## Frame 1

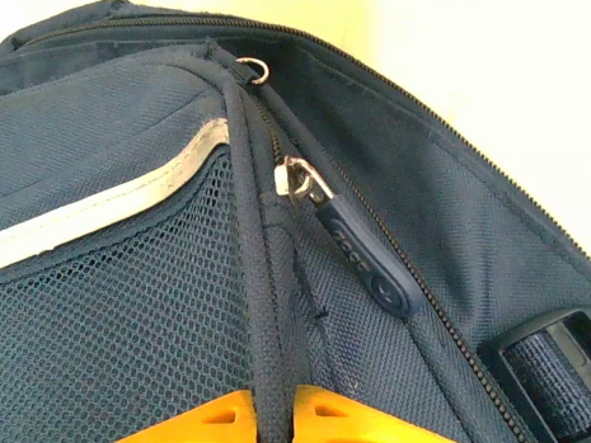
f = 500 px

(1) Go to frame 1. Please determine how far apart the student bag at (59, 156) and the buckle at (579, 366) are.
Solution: About 14.4 cm
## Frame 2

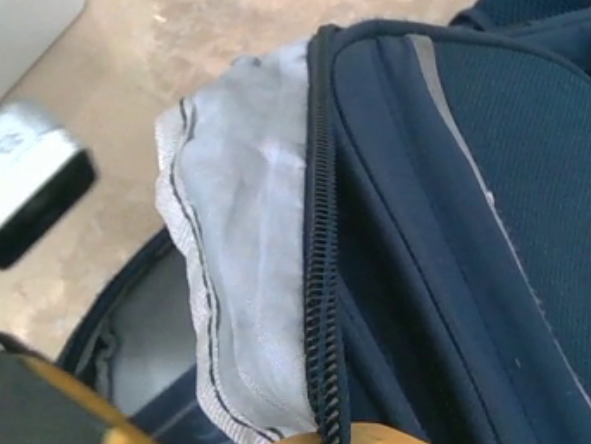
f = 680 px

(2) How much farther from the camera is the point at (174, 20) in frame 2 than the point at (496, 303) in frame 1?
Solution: 28.9 cm
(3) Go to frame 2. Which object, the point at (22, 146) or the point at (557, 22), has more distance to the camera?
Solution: The point at (557, 22)
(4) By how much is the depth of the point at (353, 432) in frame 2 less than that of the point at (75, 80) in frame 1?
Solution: 5.6 cm
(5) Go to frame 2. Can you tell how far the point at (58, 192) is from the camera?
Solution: About 20.6 cm
